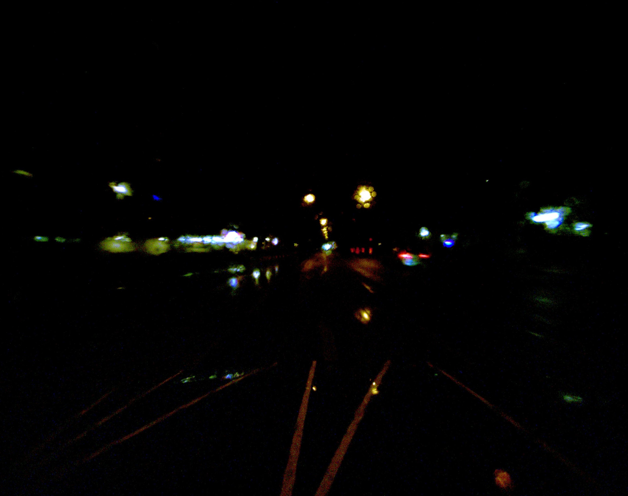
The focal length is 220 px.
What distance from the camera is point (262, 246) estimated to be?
3313 centimetres

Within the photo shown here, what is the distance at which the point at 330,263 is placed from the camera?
82.4 feet

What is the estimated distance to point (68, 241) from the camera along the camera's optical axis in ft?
77.3

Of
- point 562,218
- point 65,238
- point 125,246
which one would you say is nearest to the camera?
point 65,238

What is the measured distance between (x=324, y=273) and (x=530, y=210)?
38523 mm

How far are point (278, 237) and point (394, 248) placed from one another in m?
25.7

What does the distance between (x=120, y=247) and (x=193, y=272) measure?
1836cm

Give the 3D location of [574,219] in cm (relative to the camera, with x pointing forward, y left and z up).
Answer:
(3239, -3807, 454)

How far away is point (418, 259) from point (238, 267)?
13.7 m

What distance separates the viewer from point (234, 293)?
311 inches

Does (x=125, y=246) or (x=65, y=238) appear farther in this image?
(x=125, y=246)

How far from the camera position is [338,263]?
2489 cm

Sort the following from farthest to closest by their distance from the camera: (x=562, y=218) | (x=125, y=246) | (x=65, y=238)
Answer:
(x=562, y=218) → (x=125, y=246) → (x=65, y=238)

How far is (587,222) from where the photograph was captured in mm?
31713

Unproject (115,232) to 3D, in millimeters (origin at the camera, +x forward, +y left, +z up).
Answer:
(27074, 24527, 2198)

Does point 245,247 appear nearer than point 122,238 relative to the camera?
No

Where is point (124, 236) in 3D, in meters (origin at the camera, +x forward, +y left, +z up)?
(26.38, 22.78, 1.70)

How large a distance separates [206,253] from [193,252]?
687 cm

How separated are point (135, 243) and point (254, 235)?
15.7 meters

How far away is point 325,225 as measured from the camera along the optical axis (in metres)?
63.5

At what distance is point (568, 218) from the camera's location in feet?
107

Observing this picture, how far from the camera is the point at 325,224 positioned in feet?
208
